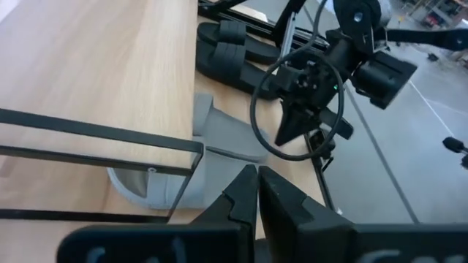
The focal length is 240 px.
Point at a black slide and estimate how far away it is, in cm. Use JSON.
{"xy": [228, 32], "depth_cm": 56.8}
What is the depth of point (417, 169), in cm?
227.4
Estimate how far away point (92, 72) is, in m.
0.239
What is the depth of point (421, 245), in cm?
3.5
